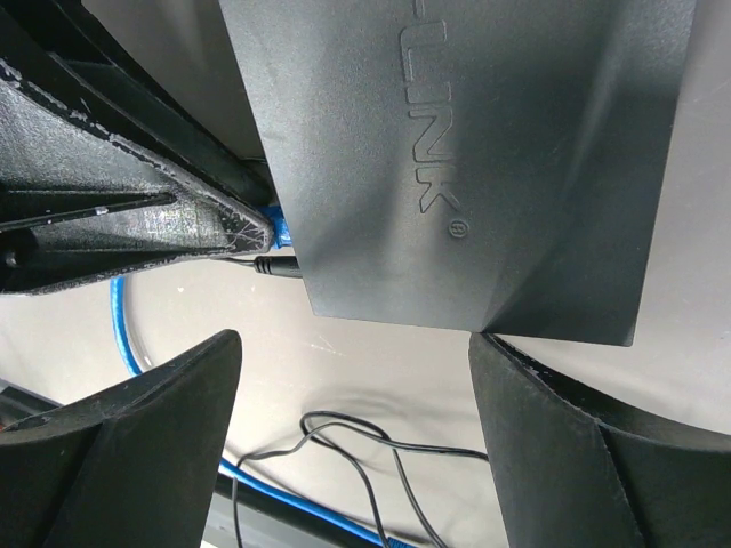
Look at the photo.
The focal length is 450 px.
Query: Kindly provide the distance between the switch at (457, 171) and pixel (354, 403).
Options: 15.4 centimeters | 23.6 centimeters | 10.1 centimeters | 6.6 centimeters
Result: 15.4 centimeters
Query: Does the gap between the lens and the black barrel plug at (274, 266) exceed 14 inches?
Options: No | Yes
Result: No
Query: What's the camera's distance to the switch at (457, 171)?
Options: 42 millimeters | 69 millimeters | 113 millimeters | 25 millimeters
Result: 113 millimeters
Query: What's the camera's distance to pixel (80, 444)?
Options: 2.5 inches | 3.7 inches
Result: 2.5 inches
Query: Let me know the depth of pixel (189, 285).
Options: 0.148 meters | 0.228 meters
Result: 0.228 meters
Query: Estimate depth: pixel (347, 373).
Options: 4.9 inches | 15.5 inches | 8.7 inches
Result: 8.7 inches
